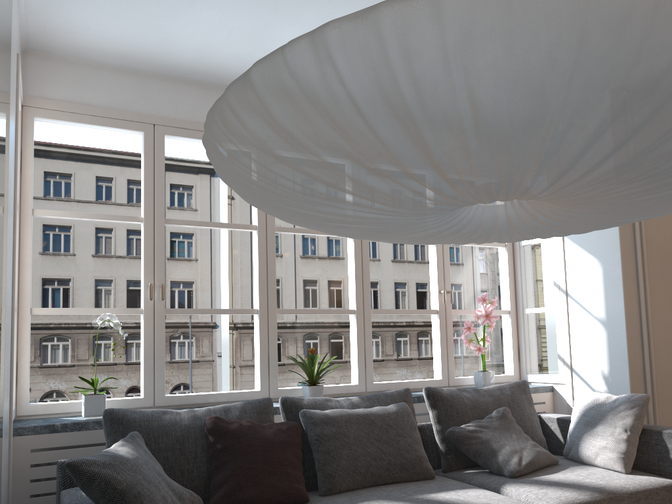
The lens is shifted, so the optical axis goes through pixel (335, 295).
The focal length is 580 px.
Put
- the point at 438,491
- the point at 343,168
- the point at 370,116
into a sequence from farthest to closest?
the point at 438,491 → the point at 343,168 → the point at 370,116

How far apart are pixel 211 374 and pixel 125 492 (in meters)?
54.9

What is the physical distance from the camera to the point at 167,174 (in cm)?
5686

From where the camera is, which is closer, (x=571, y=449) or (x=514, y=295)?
(x=571, y=449)

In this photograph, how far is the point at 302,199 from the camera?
4.36ft

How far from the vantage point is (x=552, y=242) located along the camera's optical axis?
4263 millimetres

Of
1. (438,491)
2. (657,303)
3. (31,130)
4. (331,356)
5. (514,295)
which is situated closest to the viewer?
(438,491)

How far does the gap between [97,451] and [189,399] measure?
637 mm

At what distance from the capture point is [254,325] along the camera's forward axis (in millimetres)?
36722

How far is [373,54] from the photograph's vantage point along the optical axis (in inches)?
34.6

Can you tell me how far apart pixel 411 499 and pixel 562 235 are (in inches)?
57.2

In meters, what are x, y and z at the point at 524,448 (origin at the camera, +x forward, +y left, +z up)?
(3.18, -1.03, -0.84)

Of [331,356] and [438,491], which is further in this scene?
[331,356]

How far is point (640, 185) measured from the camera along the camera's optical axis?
3.90 ft

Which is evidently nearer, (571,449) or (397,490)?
(397,490)

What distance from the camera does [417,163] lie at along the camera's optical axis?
107 cm

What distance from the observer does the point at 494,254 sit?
5811 cm

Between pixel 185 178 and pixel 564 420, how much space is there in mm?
57089

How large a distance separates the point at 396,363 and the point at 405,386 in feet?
160

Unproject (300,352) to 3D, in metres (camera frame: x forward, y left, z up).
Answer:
(53.43, 3.23, -5.26)

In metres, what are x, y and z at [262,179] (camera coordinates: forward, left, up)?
(1.28, 0.16, 0.26)

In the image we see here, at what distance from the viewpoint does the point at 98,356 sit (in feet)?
180

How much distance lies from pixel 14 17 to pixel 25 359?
5.35 feet
